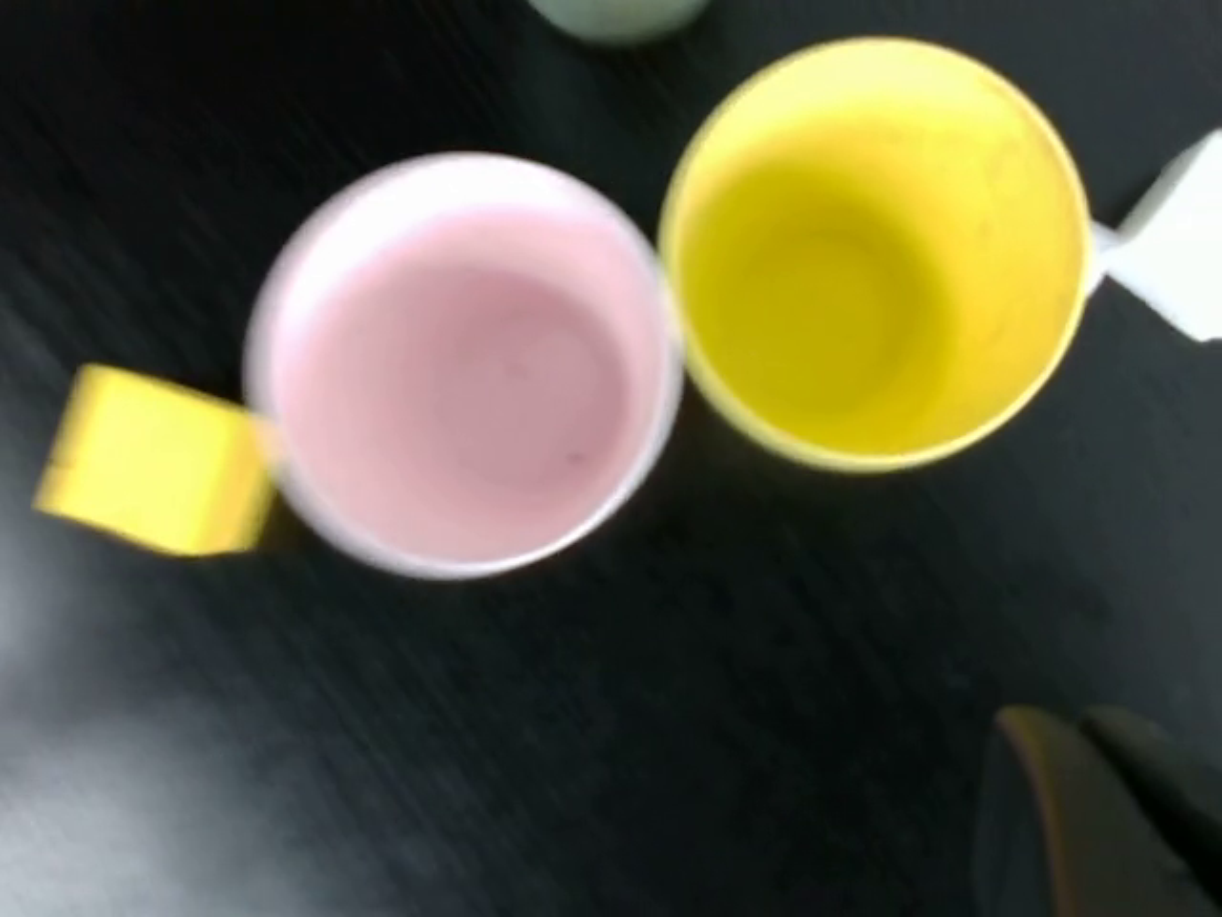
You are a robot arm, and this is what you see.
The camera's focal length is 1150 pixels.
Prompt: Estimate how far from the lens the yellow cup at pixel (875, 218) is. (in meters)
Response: 0.292

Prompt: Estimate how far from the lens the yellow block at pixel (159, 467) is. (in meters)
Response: 0.267

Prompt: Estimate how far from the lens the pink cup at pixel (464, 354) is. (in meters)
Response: 0.291

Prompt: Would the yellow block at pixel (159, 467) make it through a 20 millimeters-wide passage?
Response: no

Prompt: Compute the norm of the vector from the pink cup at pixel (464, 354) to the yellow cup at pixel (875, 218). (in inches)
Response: 4.3

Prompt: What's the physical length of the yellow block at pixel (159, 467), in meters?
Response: 0.058

